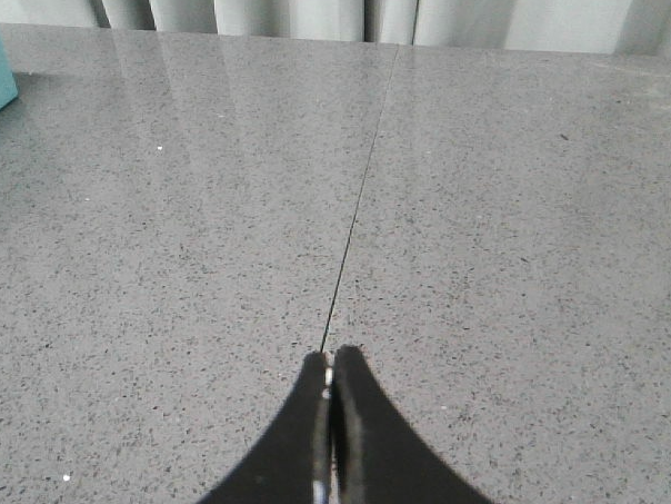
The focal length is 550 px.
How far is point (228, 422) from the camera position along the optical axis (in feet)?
0.970

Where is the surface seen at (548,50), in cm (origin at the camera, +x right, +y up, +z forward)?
(25.0, 23.7, 64.8)

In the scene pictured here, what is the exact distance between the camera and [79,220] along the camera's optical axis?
424mm

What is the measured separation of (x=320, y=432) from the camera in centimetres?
8.2

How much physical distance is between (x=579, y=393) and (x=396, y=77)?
40.0 cm

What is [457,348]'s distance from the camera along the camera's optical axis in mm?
329

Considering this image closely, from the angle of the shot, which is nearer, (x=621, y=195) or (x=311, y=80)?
(x=621, y=195)

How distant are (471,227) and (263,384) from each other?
196mm

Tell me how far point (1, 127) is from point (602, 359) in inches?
21.79

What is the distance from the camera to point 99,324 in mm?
347

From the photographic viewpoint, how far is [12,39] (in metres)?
0.692

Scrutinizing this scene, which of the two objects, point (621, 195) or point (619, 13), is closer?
point (621, 195)

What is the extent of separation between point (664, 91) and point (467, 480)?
47.7cm

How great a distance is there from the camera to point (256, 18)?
692mm

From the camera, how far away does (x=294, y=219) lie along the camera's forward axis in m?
0.420

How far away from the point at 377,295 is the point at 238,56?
409mm

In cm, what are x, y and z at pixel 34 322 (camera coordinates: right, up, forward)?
(-19.1, -4.4, 35.0)

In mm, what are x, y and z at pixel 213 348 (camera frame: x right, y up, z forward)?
(-74, -58, 332)

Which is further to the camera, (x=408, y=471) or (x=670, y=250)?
(x=670, y=250)

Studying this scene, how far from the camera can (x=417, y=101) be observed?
0.555 meters

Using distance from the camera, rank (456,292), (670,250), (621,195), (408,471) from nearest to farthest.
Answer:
(408,471), (456,292), (670,250), (621,195)

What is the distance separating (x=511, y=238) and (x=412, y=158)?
0.123 m

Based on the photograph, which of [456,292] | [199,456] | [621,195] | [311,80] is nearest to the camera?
[199,456]
